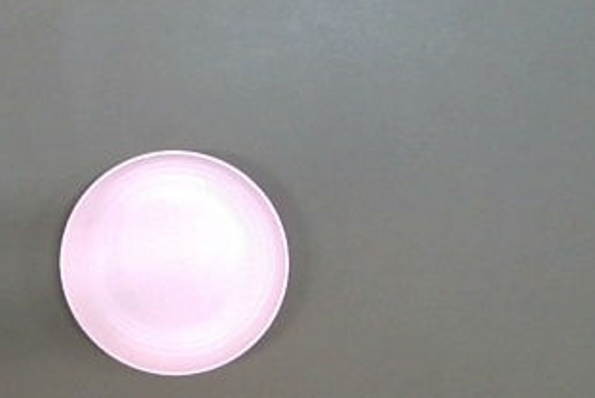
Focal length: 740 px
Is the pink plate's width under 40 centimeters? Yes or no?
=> Yes.
